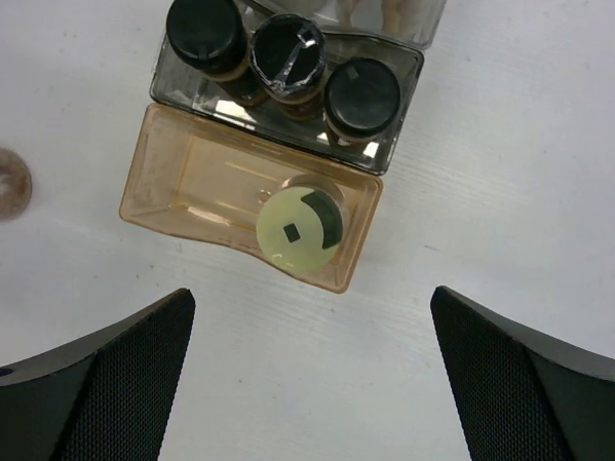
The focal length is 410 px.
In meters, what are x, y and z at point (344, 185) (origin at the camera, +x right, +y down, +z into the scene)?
(0.029, -0.035, 0.318)

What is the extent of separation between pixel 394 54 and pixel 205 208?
0.18 m

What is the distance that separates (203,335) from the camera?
34.1cm

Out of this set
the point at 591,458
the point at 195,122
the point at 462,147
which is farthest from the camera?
the point at 462,147

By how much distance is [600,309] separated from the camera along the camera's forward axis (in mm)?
315

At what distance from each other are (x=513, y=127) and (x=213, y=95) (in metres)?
0.23

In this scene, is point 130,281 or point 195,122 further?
point 130,281

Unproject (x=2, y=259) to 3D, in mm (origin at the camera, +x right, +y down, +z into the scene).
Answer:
(-261, 25, 348)

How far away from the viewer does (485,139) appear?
309 millimetres

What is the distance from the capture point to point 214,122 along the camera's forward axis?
26.5cm

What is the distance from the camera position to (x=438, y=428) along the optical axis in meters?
0.34

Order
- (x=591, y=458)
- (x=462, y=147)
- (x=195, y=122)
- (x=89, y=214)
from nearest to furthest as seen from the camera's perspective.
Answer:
(x=591, y=458)
(x=195, y=122)
(x=462, y=147)
(x=89, y=214)

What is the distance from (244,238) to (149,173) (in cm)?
8.2

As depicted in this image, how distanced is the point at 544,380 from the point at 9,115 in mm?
408

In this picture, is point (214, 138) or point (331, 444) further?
point (331, 444)

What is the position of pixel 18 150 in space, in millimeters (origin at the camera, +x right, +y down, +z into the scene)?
(-239, -66, 337)

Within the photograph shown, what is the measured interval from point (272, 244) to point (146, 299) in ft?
0.58

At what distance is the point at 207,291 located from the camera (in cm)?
33.7

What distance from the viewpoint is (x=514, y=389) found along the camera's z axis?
0.282 feet

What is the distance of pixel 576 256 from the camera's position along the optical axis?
312mm

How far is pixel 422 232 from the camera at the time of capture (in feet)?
1.05

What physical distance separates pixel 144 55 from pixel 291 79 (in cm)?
17.4

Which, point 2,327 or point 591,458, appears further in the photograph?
point 2,327
